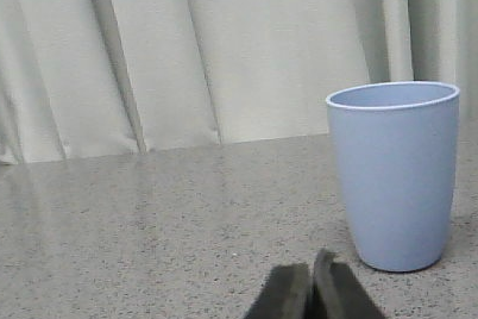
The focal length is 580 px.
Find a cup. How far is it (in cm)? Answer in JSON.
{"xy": [394, 130], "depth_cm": 31.2}
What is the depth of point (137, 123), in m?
0.683
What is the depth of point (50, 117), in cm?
67.7
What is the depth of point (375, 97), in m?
0.379
